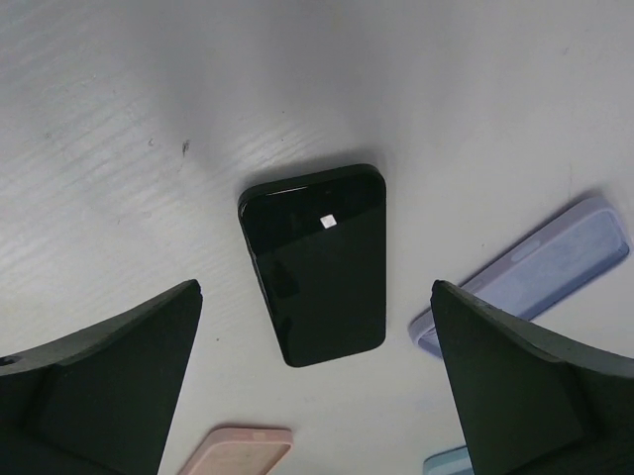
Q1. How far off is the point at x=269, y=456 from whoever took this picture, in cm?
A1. 35.1cm

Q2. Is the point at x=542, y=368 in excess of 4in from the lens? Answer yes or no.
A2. no

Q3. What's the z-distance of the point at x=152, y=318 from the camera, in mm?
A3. 107mm

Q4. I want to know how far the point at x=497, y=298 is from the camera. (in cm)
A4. 26.9cm

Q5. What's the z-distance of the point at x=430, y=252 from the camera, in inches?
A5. 9.1in

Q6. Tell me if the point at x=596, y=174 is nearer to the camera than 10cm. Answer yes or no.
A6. no

